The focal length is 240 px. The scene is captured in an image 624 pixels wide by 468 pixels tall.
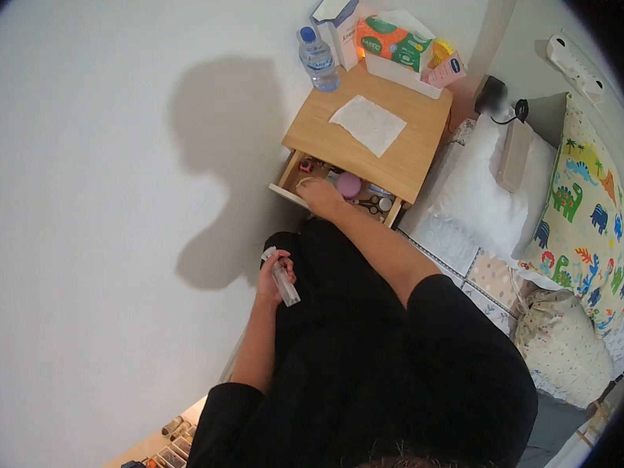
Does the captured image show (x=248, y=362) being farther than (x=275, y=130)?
No

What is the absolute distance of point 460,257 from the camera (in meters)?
0.53

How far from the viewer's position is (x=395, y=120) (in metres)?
0.57

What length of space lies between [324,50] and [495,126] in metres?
0.45

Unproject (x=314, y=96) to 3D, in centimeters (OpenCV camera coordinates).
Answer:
(1.8, -40.8, 62.7)

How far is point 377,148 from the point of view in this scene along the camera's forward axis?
57.8 cm

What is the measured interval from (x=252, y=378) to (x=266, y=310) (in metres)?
0.17

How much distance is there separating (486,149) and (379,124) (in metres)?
0.29

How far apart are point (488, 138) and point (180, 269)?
32.30 inches

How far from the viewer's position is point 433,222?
56.2cm

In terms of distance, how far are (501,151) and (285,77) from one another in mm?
541

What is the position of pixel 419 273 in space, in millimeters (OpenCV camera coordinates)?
(175, 61, 356)

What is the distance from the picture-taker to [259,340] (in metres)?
0.47

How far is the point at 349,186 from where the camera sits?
66.9 cm

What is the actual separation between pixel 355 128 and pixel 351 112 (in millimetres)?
54

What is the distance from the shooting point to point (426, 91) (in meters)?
0.53

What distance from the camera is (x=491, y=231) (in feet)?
1.42

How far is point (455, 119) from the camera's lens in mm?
665

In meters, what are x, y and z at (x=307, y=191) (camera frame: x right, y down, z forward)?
(-0.010, -0.105, 0.582)
